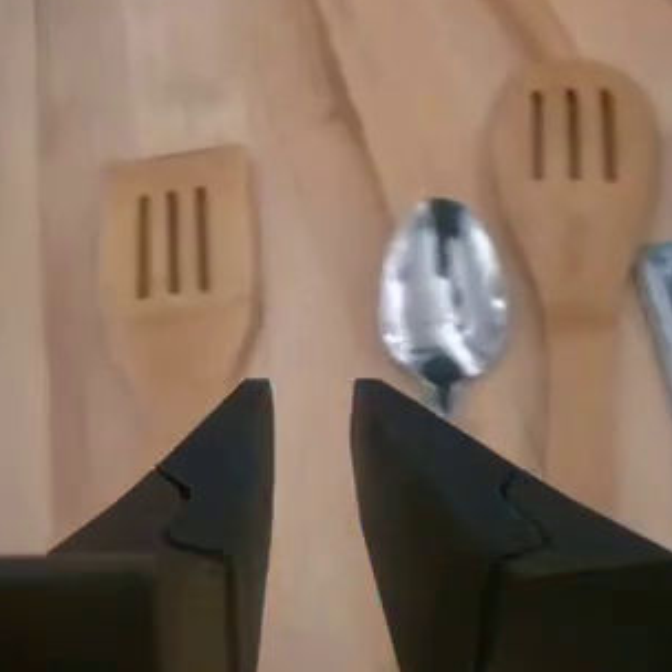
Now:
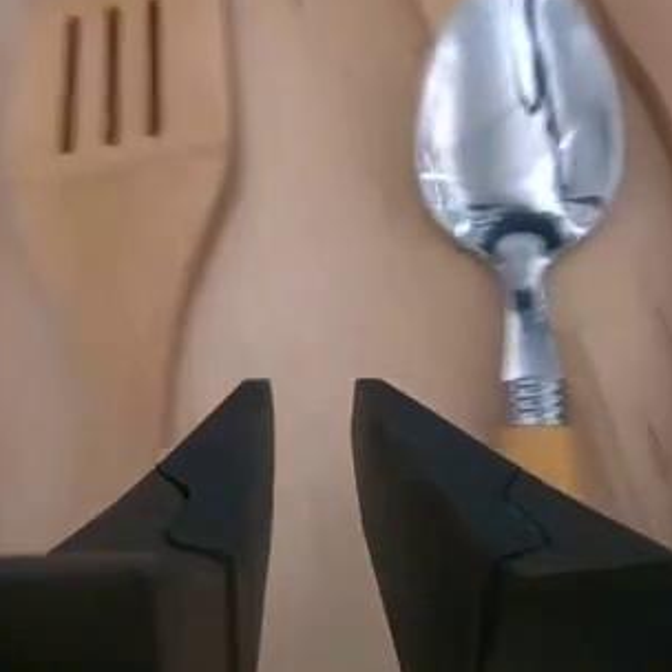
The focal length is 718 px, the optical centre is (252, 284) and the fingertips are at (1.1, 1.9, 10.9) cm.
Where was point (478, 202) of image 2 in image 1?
[417, 347]
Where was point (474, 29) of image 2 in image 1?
[417, 231]
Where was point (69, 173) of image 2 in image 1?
[146, 314]
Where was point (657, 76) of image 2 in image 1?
[532, 263]
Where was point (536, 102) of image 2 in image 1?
[455, 281]
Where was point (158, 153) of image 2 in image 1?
[207, 302]
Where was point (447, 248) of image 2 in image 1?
[396, 376]
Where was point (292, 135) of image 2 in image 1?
[297, 290]
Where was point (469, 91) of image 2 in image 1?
[414, 271]
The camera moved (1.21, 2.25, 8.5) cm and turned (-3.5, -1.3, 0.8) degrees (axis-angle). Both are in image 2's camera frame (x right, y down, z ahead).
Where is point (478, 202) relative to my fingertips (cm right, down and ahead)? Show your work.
Same point in image 1: (417, 347)
Lens distortion: small
Corrected for the turn = (417, 347) rotated by (3.5, 1.3, -0.8) degrees = (434, 301)
Parallax in y = 301 − 202 = 99 px
Pixels from centre = 301 − 284 = 17 px
Depth = (focal length × move down − pixels from centre × move ahead) / parallax = (718 × 2.25 − 17 × 8.5) / 99 = (1615.5 − 144.5) / 99 = 1471 / 99 = 14.9 cm
Right of the camera = (x − centre x) × depth / focal length = (478 − 252) × 14.9 / 718 = 4.7 cm
Down from the camera = (y − centre y) × depth / focal length = (202 − 284) × 14.9 / 718 = -1.7 cm
Offset = (right, down, depth) − fingertips = (4.7, -1.7, 14.9) − (1.1, 1.9, 10.9) = (3.6, -3.6, 4.0) cm
Between the fingers? no
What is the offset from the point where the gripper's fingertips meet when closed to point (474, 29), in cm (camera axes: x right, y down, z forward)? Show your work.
Same point in image 1: (417, 231)
Lens distortion: small
Corrected for the turn = (417, 231) rotated by (3.5, 1.3, -0.8) degrees = (434, 184)
Parallax in y = 184 − 29 = 155 px
Pixels from centre = 184 − 284 = -100 px
Depth = (focal length × move down − pixels from centre × move ahead) / parallax = (718 × 2.25 − (-100) × 8.5) / 155 = (1615.5 − (-850)) / 155 = 2465.5 / 155 = 15.9 cm
Right of the camera = (x − centre x) × depth / focal length = (474 − 252) × 15.9 / 718 = 4.9 cm
Down from the camera = (y − centre y) × depth / focal length = (29 − 284) × 15.9 / 718 = -5.6 cm
Offset = (right, down, depth) − fingertips = (4.9, -5.6, 15.9) − (1.1, 1.9, 10.9) = (3.8, -7.5, 5.0) cm
Between the fingers? no
